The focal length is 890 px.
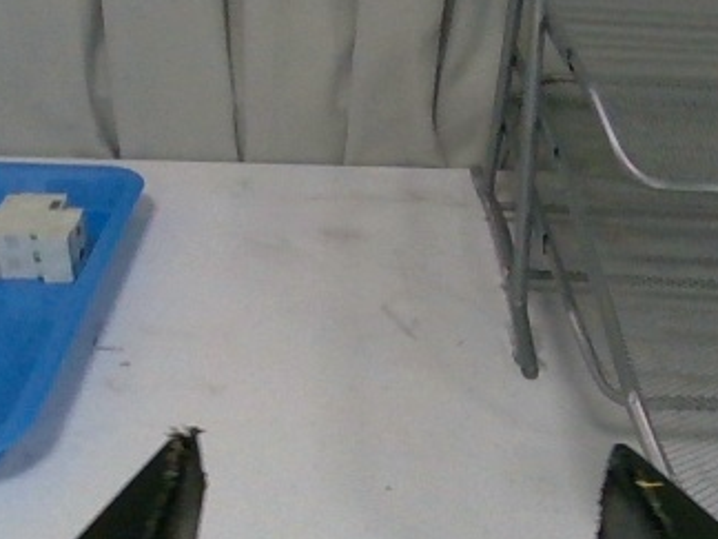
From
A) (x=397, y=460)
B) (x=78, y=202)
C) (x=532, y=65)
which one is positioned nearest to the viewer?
(x=397, y=460)

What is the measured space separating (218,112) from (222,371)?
28.3cm

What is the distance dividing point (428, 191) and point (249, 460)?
13.32 inches

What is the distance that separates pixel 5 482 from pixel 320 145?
1.338 ft

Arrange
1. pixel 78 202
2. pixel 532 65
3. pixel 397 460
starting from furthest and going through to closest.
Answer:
1. pixel 78 202
2. pixel 532 65
3. pixel 397 460

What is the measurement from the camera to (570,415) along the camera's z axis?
0.507 meters

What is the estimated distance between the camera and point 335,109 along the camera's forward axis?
0.734 m

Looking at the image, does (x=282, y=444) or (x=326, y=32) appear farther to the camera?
(x=326, y=32)

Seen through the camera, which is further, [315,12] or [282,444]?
[315,12]

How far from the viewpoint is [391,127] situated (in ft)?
2.415

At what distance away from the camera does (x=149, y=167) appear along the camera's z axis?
2.471ft

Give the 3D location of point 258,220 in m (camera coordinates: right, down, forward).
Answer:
(-0.079, -0.038, 0.682)

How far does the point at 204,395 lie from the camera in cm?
50.5

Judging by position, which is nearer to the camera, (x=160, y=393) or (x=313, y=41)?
(x=160, y=393)

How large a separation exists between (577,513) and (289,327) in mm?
211

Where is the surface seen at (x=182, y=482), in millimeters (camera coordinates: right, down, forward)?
(-18, 22, 89)

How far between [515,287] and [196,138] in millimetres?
318

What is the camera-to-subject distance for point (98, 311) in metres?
0.567

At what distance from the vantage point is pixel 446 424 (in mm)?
494

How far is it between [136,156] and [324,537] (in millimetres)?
437

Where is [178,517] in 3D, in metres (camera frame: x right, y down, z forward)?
(-0.018, 0.024, 0.086)

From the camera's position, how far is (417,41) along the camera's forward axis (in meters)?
0.685

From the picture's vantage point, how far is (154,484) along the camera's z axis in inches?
3.41
